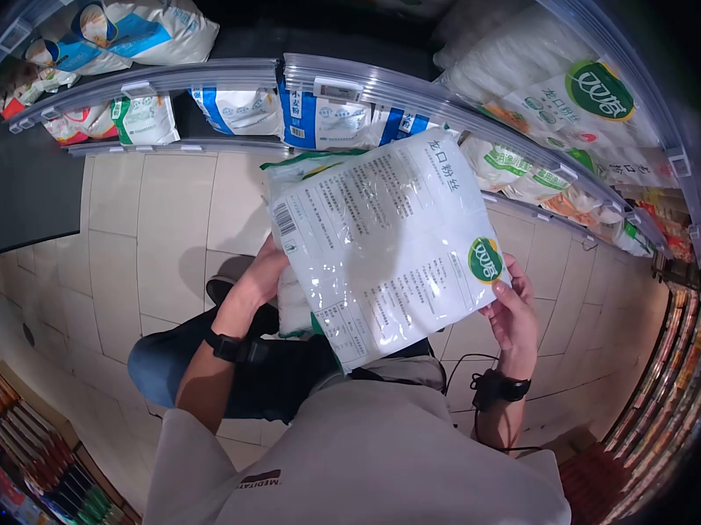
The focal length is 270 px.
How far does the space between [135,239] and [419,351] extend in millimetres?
951

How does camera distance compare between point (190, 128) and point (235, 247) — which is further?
point (235, 247)

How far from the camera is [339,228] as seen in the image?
307 mm

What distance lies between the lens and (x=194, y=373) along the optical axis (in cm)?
32.6

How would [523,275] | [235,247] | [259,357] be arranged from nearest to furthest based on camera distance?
[523,275] → [259,357] → [235,247]

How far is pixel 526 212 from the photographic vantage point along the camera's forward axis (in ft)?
2.51

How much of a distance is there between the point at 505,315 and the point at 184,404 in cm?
49.2

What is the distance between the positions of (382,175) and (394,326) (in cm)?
18.0

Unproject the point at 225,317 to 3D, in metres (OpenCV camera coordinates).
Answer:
(-0.184, 0.082, 0.363)

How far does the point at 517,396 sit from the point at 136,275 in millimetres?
1123

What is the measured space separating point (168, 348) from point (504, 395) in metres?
0.55

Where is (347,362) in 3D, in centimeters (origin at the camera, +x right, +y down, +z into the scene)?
(-0.2, 12.6, 32.6)

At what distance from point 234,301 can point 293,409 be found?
265 millimetres

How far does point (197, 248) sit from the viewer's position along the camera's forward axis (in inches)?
30.01

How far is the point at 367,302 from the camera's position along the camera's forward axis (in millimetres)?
315

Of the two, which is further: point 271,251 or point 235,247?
point 235,247

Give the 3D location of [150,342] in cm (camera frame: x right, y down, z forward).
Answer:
(-34.5, 14.2, 35.8)

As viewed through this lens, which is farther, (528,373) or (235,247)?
(235,247)

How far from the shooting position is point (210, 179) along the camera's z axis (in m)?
0.72

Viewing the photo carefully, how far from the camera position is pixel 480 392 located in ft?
1.16

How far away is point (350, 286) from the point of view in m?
0.31

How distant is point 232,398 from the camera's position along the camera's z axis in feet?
1.34

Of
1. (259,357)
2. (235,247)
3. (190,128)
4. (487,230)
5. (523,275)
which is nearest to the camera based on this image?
(487,230)
